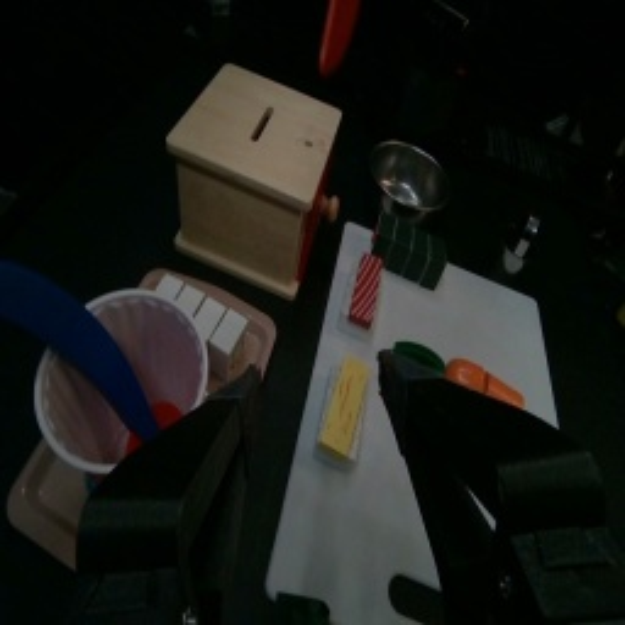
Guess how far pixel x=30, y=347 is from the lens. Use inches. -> Roughly 13.7 inches.
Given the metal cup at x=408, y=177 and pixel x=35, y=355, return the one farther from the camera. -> The metal cup at x=408, y=177 is further.
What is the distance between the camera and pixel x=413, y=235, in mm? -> The camera is 468 millimetres from pixel x=413, y=235.
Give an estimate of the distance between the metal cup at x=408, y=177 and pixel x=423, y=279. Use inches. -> roughly 6.3 inches
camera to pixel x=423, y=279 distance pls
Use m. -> Around 0.474 metres.
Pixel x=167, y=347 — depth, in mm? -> Depth: 278 millimetres.
